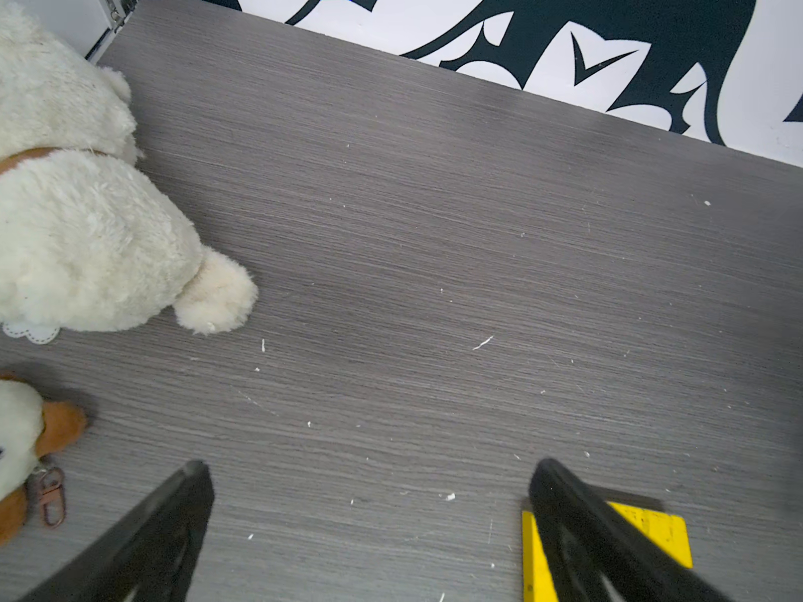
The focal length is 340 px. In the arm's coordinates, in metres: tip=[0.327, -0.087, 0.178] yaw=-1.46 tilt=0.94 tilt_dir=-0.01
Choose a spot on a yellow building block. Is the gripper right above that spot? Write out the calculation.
Yellow building block: pixel (665, 528)
Going straight down, the gripper lands at: (326, 474)
Offset right in the image: about 0.246 m
Offset up in the image: about -0.036 m
Image right, in the arm's axes = (cos(yaw), sin(yaw)) = (cos(-1.46), sin(-1.46)) = (0.111, -0.994)
Image up, in the arm's axes = (-sin(yaw), cos(yaw)) = (0.994, 0.111)
Move = offset right * image right + offset up * image up = 0.246 * (0.111, -0.994) + (-0.036) * (0.994, 0.111) = (-0.008, -0.249) m
New position = tip + move = (0.327, -0.087) + (-0.008, -0.249) = (0.319, -0.336) m
Distance to move = sqrt((-0.008)^2 + (-0.249)^2) = 0.249 m
Lined up (within 0.02 m)? 0.249 >= 0.02, so no
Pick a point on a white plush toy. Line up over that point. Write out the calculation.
White plush toy: pixel (50, 239)
Going straight down, the gripper lands at: (326, 474)
Offset right in the image: about -0.156 m
Offset up in the image: about 0.106 m
Image right, in the arm's axes = (cos(yaw), sin(yaw)) = (cos(-1.46), sin(-1.46)) = (0.111, -0.994)
Image up, in the arm's axes = (-sin(yaw), cos(yaw)) = (0.994, 0.111)
Move = offset right * image right + offset up * image up = -0.156 * (0.111, -0.994) + 0.106 * (0.994, 0.111) = (0.088, 0.167) m
New position = tip + move = (0.327, -0.087) + (0.088, 0.167) = (0.415, 0.080) m
Distance to move = sqrt(0.088^2 + 0.167^2) = 0.189 m
Already lined up (within 0.02 m)? 0.189 >= 0.02, so no
